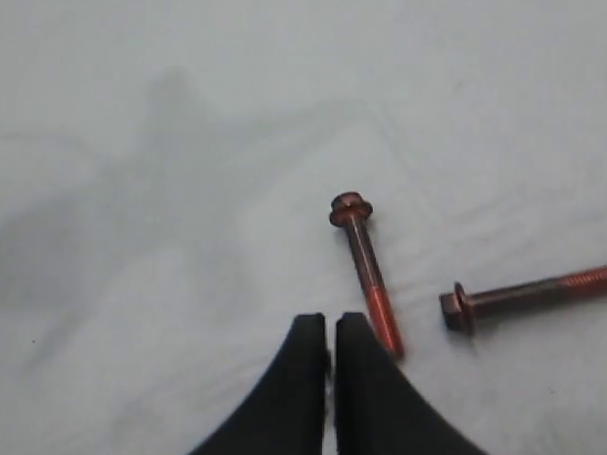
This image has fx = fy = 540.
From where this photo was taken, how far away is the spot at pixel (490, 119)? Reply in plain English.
From the viewpoint of this photo, the spot at pixel (490, 119) is 24.1 cm away.

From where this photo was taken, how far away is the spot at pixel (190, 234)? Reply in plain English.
From the viewpoint of this photo, the spot at pixel (190, 234) is 26.8 cm away.

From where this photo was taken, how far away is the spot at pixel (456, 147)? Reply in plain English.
From the viewpoint of this photo, the spot at pixel (456, 147) is 24.0 cm away.

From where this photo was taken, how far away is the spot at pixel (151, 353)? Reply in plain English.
From the viewpoint of this photo, the spot at pixel (151, 353) is 24.5 cm away.

